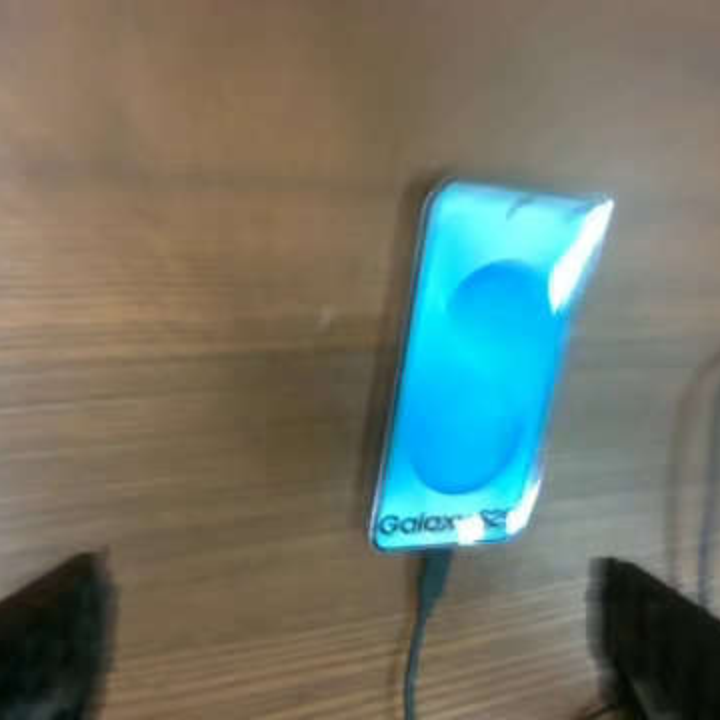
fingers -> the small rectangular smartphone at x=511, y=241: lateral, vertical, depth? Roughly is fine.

Right 53 mm / up 9 mm / forward 158 mm.

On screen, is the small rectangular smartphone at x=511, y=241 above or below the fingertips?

Above.

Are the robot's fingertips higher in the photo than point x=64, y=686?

Yes.

